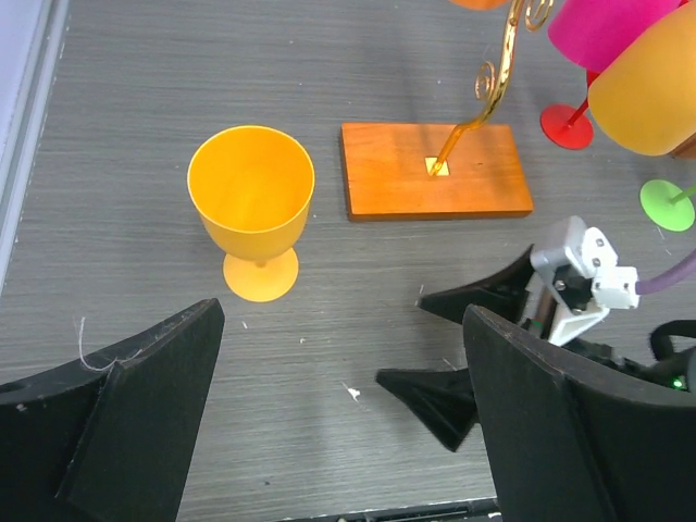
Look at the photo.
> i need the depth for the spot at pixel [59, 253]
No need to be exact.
41 cm
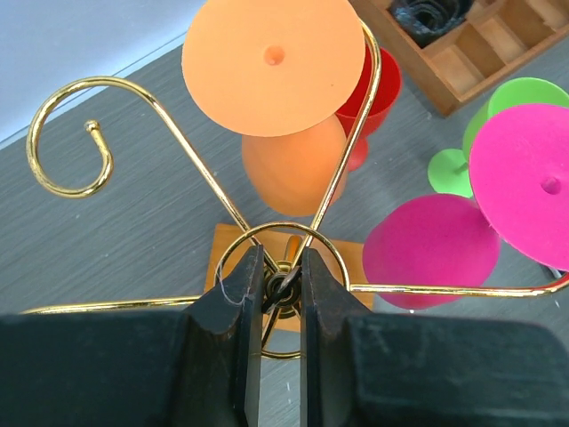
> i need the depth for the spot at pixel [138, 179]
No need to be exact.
49 cm
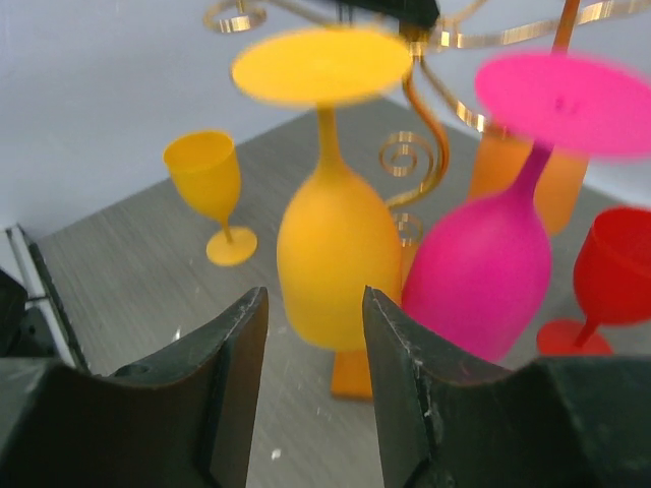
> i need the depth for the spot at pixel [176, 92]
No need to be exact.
71 cm
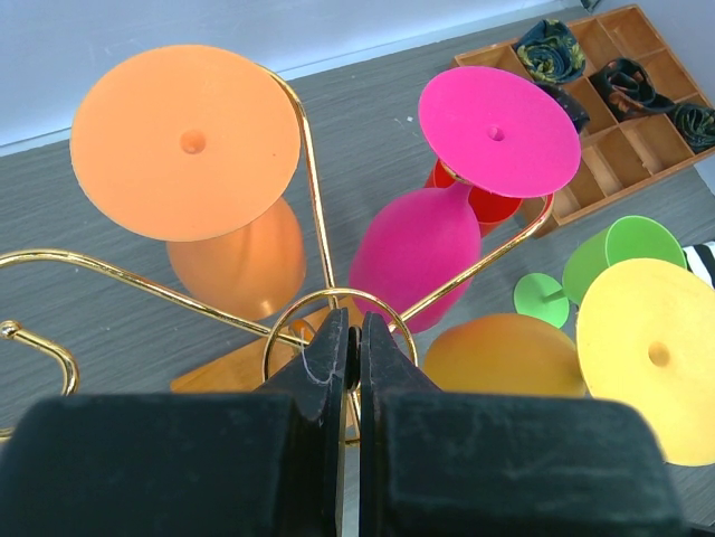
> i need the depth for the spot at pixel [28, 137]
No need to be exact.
48 cm
